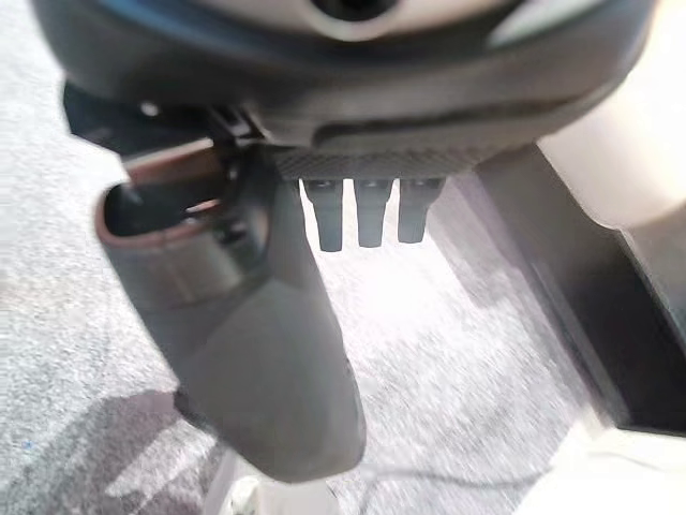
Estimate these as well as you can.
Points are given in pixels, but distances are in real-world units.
How far are pixel (473, 439) and pixel (298, 82) from each other? 61 cm
From where this photo was taken, how far away is pixel (646, 59)? 38 cm
Pixel (552, 252) is how far from pixel (115, 321)? 75 cm
